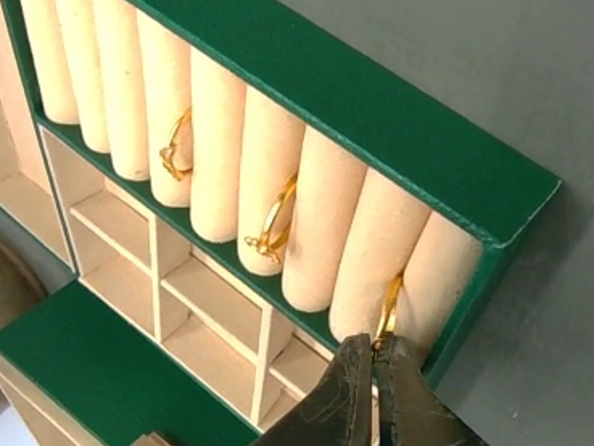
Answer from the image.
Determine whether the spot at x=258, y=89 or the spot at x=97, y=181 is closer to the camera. the spot at x=258, y=89
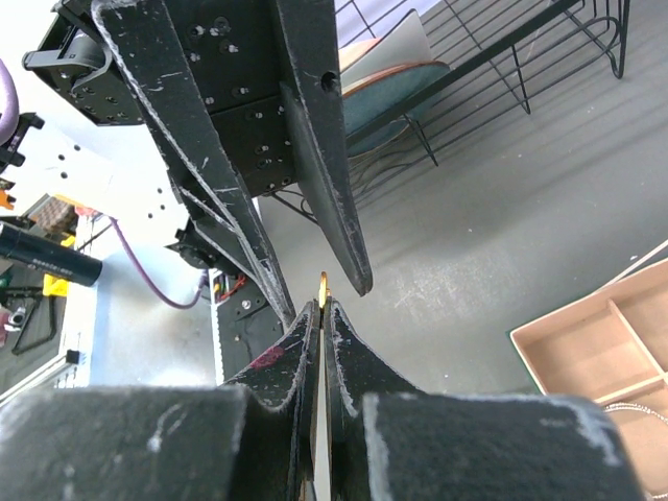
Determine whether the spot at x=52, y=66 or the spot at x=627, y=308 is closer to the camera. the spot at x=52, y=66
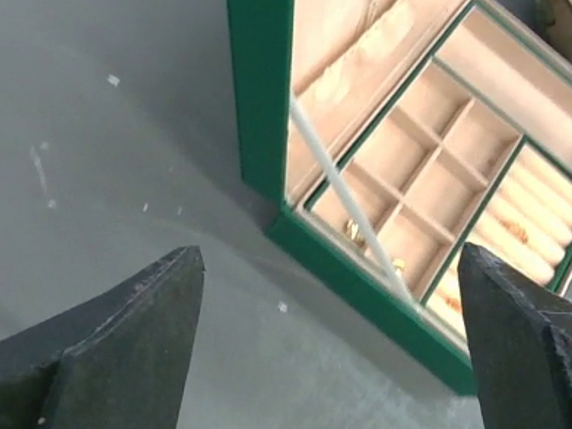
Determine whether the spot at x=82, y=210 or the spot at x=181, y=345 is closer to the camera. the spot at x=181, y=345
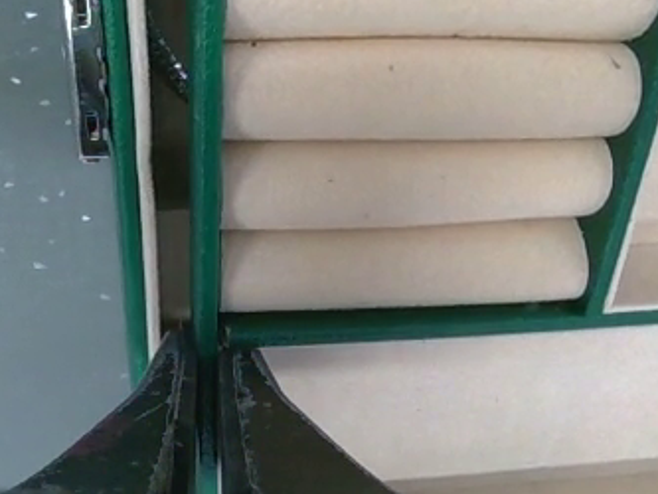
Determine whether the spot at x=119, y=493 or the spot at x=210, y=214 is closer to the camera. the spot at x=119, y=493
